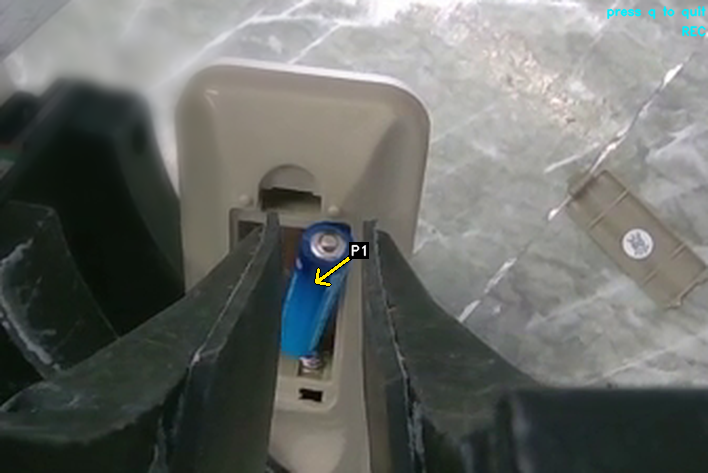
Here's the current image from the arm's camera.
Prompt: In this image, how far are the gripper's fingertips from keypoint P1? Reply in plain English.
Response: The gap between the jaw tips and keypoint P1 is about 1.7 centimeters.

